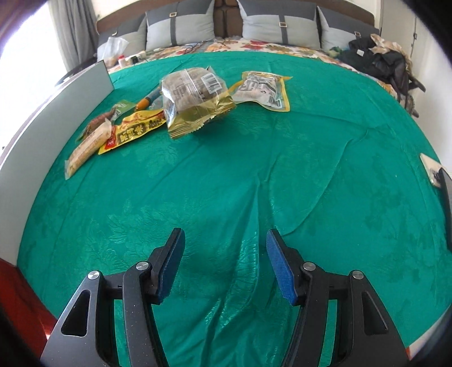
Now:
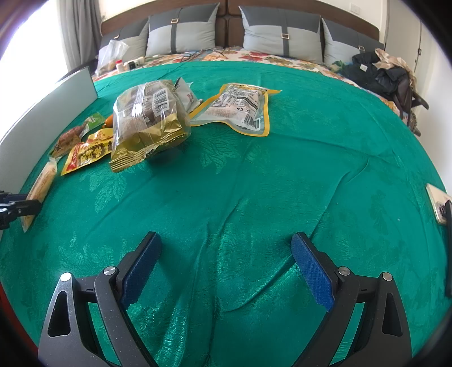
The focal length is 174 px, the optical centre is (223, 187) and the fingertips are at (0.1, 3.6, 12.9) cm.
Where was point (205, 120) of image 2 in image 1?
[237, 101]
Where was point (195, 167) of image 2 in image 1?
[237, 135]
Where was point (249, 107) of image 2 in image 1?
[270, 91]
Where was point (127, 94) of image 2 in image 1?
[169, 78]
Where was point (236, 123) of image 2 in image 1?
[262, 102]
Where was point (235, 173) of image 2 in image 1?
[269, 138]
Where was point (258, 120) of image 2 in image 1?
[279, 101]
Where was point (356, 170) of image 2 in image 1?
[358, 138]
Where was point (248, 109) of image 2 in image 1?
[270, 92]
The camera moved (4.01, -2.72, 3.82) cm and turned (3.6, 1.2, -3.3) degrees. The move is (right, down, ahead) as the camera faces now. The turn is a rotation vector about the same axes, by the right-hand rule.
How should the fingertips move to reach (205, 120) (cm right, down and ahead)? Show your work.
Same point in image 1: (237, 101)
Lens distortion: too large to triangulate
Depth by eye ~ 18.2 cm
Right of the camera ~ -1.9 cm
Down from the camera ~ -7.4 cm
Offset = (right, down, depth) - fingertips = (-1.9, -7.4, 18.2) - (0.1, 3.6, 12.9) = (-2.0, -11.0, 5.3) cm
Would the fingertips close on that exact spot? no
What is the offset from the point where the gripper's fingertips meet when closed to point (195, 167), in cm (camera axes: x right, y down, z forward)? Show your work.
Same point in image 1: (237, 135)
Lens distortion: small
Corrected for the turn = (237, 135) rotated by (-3.6, -1.2, 3.3) degrees = (236, 148)
Shift in x = 236 - 195 = 41 px
Pixels from centre = 236 - 223 = 13 px
Depth = (focal length * move right - pixels from centre * move ahead) / shift = (174 * 4.01 - 13 * 3.82) / 41 = (697.74 - 49.66) / 41 = 648.08 / 41 = 15.8 cm
Right of the camera = (x - centre x) * depth / focal length = (195 - 223) * 15.8 / 174 = -2.5 cm
Down from the camera = (y - centre y) * depth / focal length = (167 - 187) * 15.8 / 174 = -1.8 cm
Offset = (right, down, depth) - fingertips = (-2.5, -1.8, 15.8) - (0.1, 3.6, 12.9) = (-2.6, -5.4, 2.9) cm
Would the fingertips close on that exact spot? no
